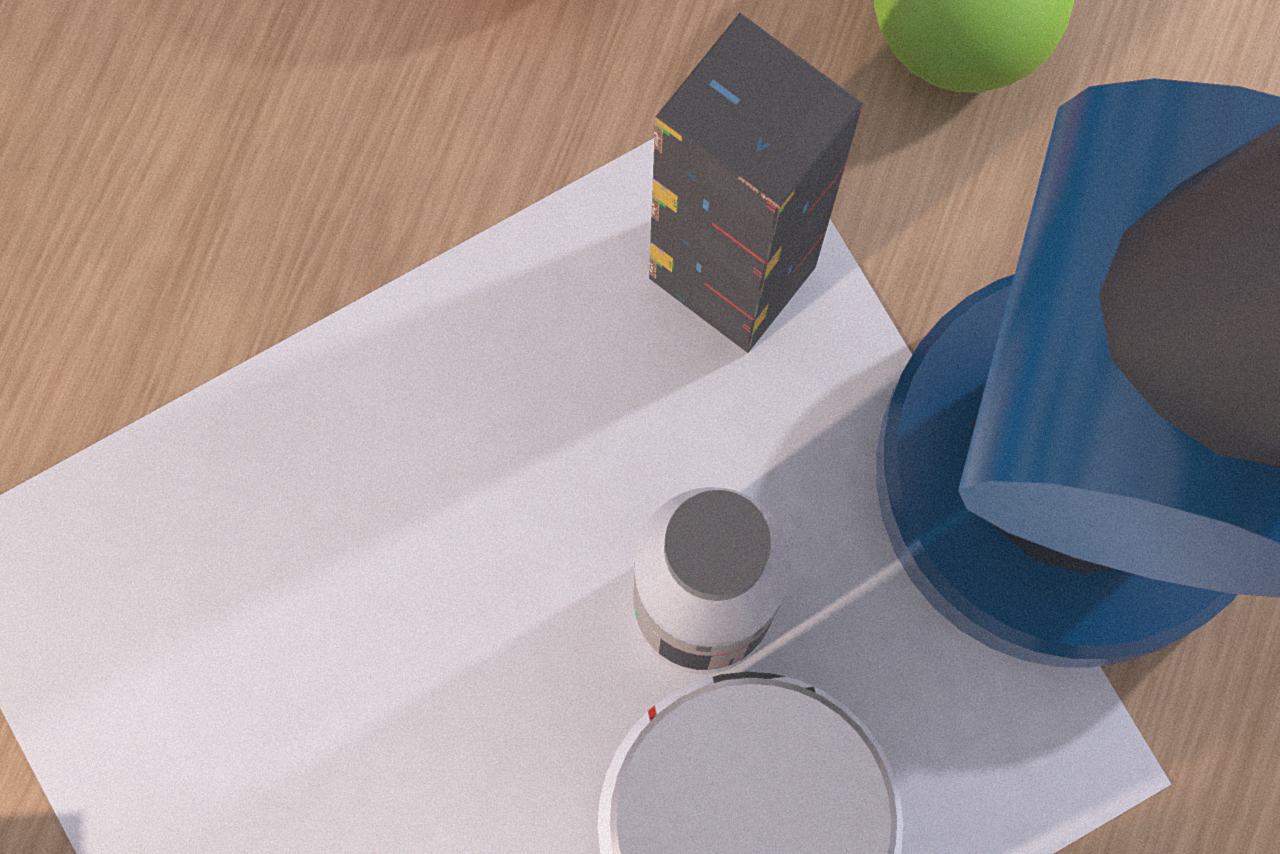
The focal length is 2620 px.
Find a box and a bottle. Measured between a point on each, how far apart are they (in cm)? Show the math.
Box: at (746, 180), depth ≈ 71.6 cm
Bottle: at (709, 579), depth ≈ 73.5 cm
Offset in the image plane ≈ 11.1 cm
Depth offset = 73.5 - 71.6 = 1.9 cm
Straight-line distance = sqrt(offset in the image plane^2 + depth offset^2) = sqrt(11.1^2 + 1.9^2) = 11.3 cm
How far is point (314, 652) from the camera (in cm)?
87.4
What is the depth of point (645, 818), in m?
0.74
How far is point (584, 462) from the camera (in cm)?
88.7
